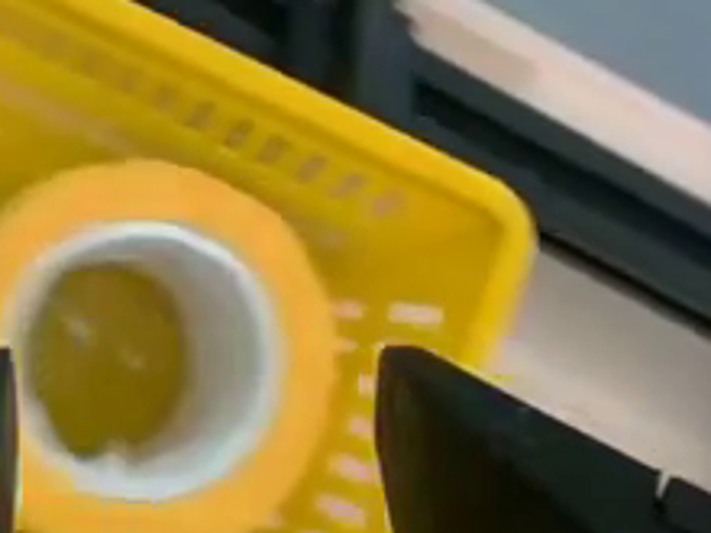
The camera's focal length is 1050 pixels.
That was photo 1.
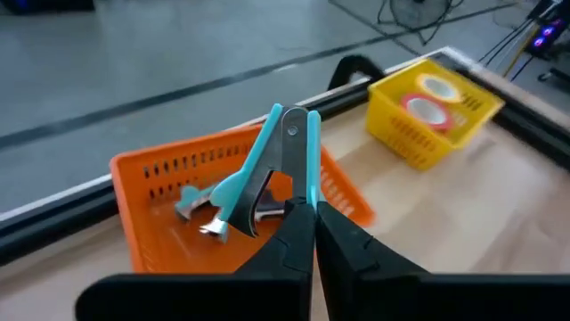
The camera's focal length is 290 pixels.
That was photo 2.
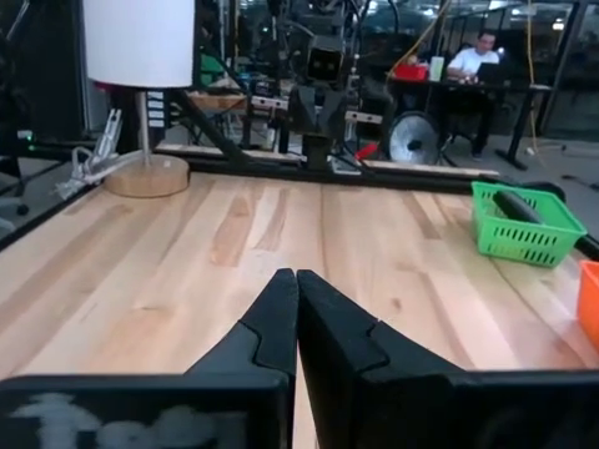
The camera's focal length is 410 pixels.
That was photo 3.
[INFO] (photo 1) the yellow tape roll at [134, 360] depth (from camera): 20.7 cm
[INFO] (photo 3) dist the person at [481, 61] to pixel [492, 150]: 98.8 cm
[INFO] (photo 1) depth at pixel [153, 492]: 15.3 cm
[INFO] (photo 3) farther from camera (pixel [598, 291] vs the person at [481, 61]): the person at [481, 61]
